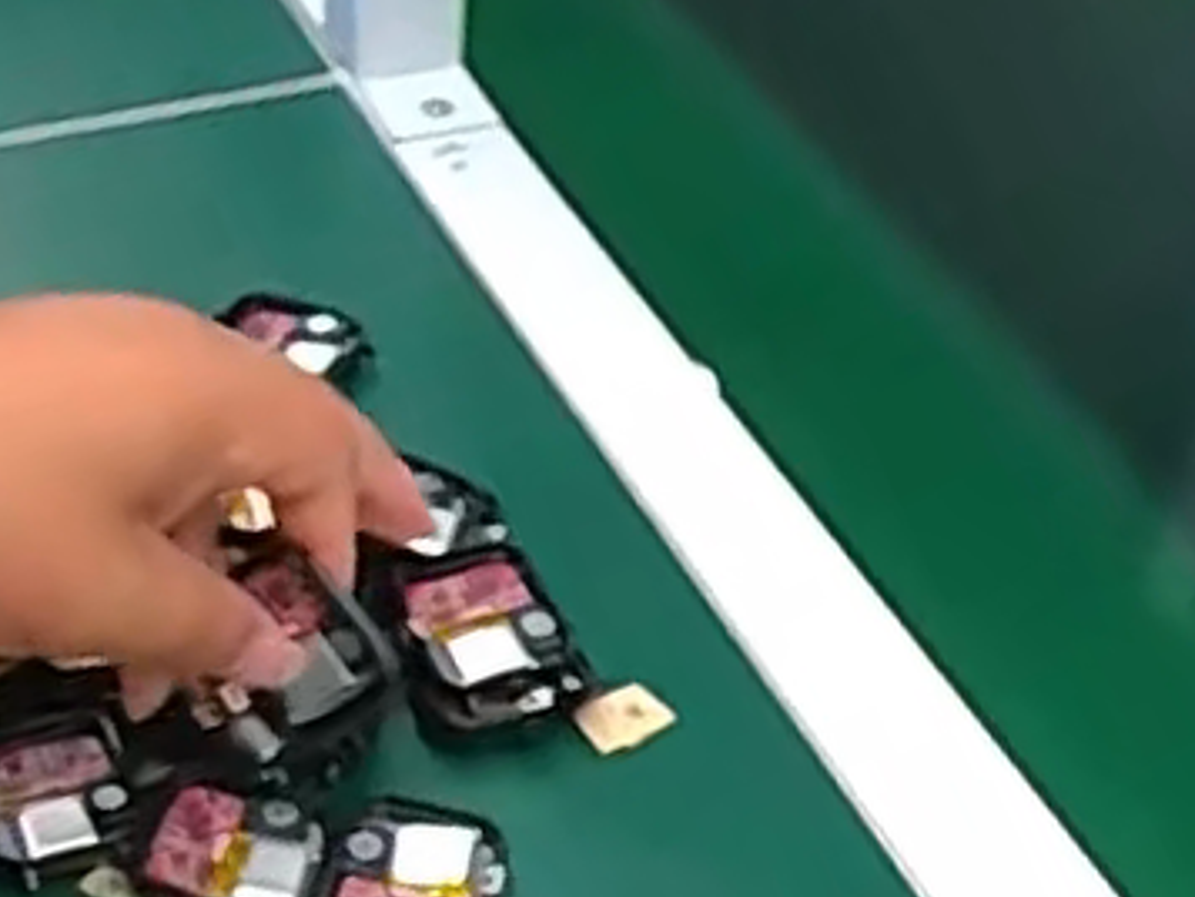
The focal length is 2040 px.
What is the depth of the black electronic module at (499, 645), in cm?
50.7
